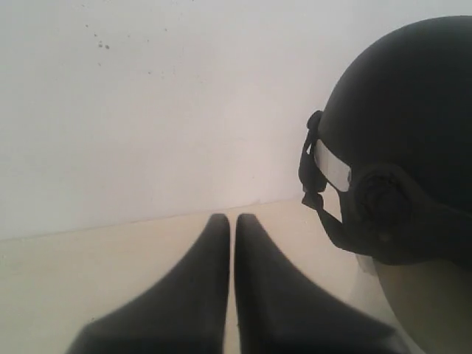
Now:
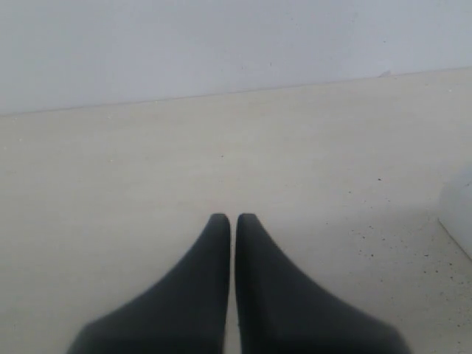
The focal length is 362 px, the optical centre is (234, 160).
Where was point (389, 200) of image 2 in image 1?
out of view
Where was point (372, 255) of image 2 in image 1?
out of view
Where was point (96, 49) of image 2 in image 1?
out of view
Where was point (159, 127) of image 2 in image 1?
[23, 282]
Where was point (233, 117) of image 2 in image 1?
[109, 264]
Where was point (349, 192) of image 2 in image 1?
out of view
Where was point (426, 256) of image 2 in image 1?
out of view
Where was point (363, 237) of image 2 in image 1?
out of view
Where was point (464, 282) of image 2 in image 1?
out of view
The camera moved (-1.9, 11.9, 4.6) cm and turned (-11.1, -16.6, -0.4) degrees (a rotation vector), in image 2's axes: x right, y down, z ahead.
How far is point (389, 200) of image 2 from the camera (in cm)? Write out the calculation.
In image 1: out of view, so can't triangulate
Depth ≈ 37.7 cm
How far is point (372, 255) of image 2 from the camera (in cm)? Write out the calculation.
In image 1: out of view, so can't triangulate
Depth ≈ 31.7 cm
